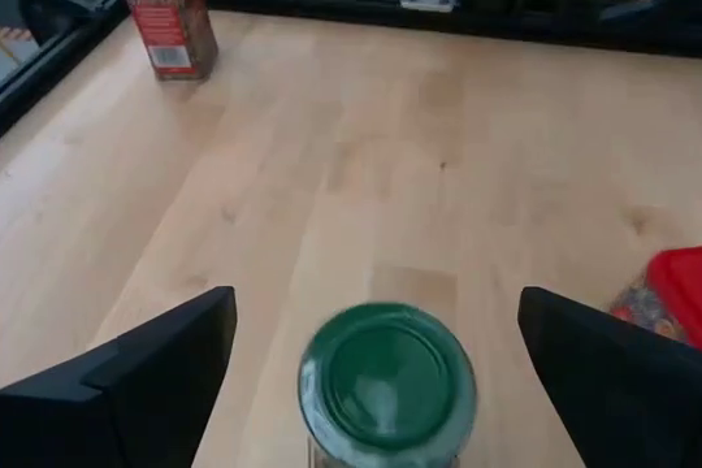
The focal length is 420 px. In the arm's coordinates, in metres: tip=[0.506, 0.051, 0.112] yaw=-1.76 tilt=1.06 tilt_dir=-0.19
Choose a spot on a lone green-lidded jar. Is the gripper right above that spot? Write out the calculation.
Lone green-lidded jar: pixel (389, 381)
Going straight down, the gripper lands at: (376, 320)
Gap right in the picture ≈ 0.003 m
Gap up in the picture ≈ -0.016 m
Picture right, in the arm's axes = (cos(yaw), sin(yaw)) = (cos(-1.76), sin(-1.76)) = (-0.188, -0.982)
Picture up, in the arm's axes = (-sin(yaw), cos(yaw)) = (0.982, -0.188)
Move = gap right × picture right + gap up × picture up = 0.003 × (-0.188, -0.982) + (-0.016) × (0.982, -0.188) = (-0.016, 0.000) m
Goal = tip + move = (0.506, 0.051) + (-0.016, 0.000) = (0.490, 0.051) m
Length of the move = √((-0.016)² + 0.000²) = 0.016 m
Lined up (within 0.02 m)? 0.016 < 0.02, so yes
